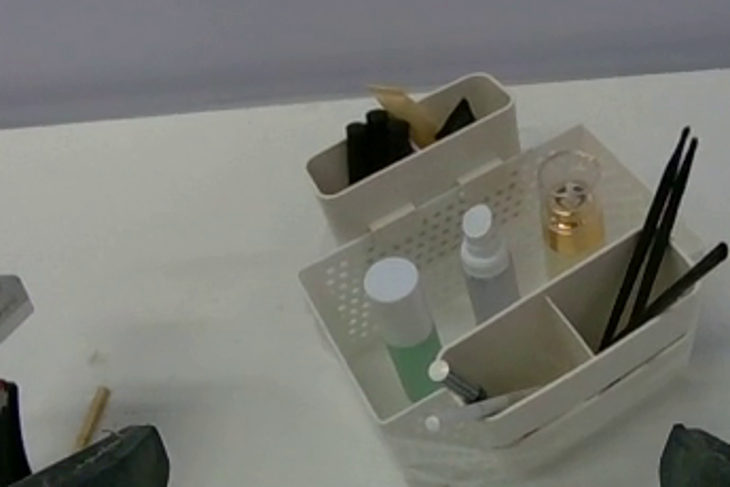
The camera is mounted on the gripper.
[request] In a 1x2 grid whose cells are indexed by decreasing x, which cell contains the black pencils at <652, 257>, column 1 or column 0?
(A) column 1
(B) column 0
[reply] B
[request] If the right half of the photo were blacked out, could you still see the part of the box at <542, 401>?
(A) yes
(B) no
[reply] B
